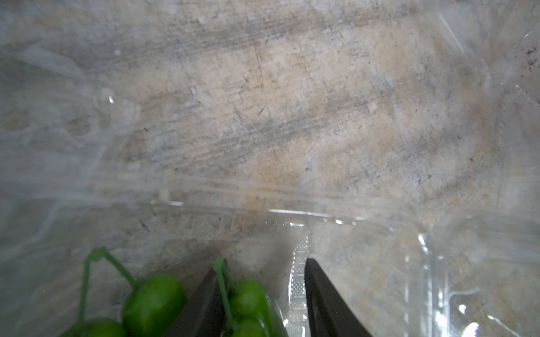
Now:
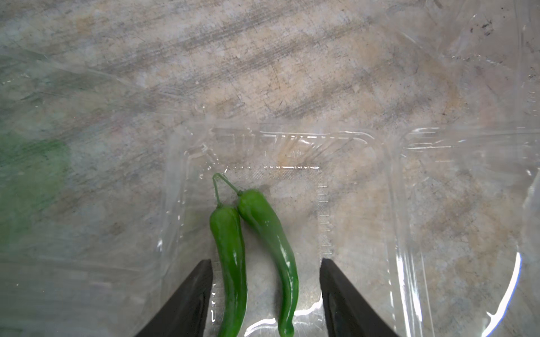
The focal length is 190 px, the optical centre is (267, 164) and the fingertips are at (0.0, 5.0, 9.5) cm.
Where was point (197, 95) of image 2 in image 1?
[114, 76]
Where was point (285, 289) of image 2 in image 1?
out of view
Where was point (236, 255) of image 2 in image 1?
out of view
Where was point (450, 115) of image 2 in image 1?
[478, 161]
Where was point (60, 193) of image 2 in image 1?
out of view
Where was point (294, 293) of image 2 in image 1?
out of view
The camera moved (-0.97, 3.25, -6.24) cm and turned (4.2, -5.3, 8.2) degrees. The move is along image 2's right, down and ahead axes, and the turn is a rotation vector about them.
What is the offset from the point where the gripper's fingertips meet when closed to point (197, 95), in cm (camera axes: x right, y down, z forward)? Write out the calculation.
Same point in image 1: (114, 76)
Lens distortion: small
Corrected for the turn = (114, 76) rotated by (-4.2, 5.3, -8.2) degrees = (136, 117)
Parallax in x = 136 - 197 = -61 px
Pixels from centre = 136 - 267 = -131 px
Depth = (focal length * move right - pixels from centre * move ahead) / parallax = (190 * (-0.97) - (-131) * (-6.24)) / (-61) = (-184.3 - 817.44) / (-61) = -1001.74 / (-61) = 16.4 cm
Right of the camera ≈ -6.1 cm
Down from the camera ≈ -5.6 cm
Offset = (right, down, depth) - fingertips = (-6.1, -5.6, 16.4) - (0.0, 5.0, 9.5) = (-6.1, -10.6, 6.9) cm
Between the fingers? no
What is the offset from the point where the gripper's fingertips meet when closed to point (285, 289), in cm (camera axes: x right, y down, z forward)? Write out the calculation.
Same point in image 1: out of view, so can't triangulate
Depth by eye ≈ 13.0 cm
Right of the camera ≈ 1.2 cm
Down from the camera ≈ 8.0 cm
Offset = (right, down, depth) - fingertips = (1.2, 8.0, 13.0) - (0.0, 5.0, 9.5) = (1.2, 3.0, 3.5) cm
Between the fingers? no
